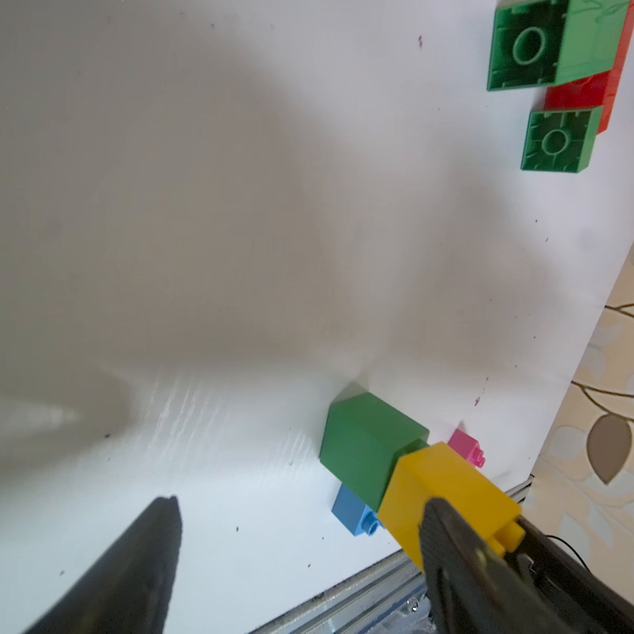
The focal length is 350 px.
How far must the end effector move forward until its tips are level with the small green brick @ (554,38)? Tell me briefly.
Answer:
The small green brick @ (554,38) is 13 cm ahead.
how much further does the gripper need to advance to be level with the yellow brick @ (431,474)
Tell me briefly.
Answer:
Looks like 4 cm.
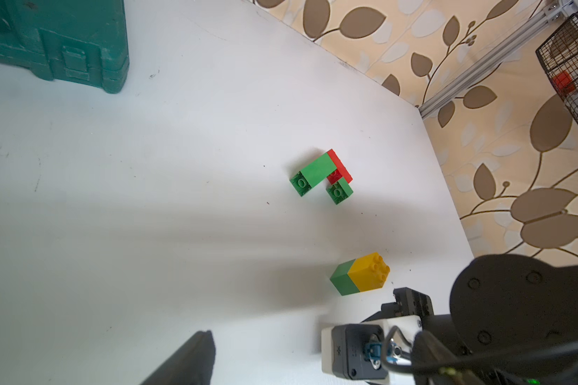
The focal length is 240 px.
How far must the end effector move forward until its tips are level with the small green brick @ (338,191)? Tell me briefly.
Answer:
The small green brick @ (338,191) is 30 cm ahead.
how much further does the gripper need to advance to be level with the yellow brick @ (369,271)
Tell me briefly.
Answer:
Looks like 17 cm.
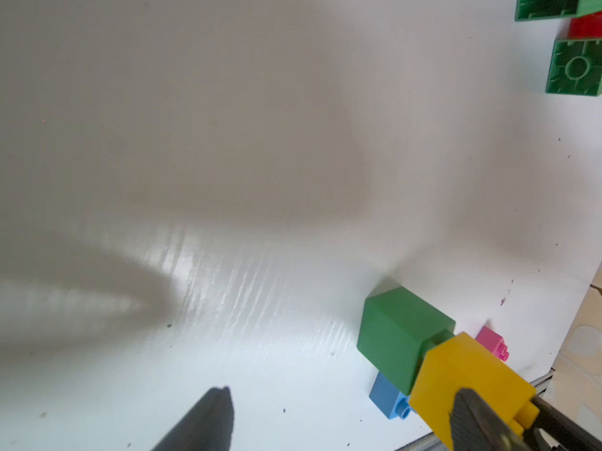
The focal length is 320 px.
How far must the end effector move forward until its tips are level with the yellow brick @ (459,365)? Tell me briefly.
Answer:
The yellow brick @ (459,365) is 4 cm ahead.
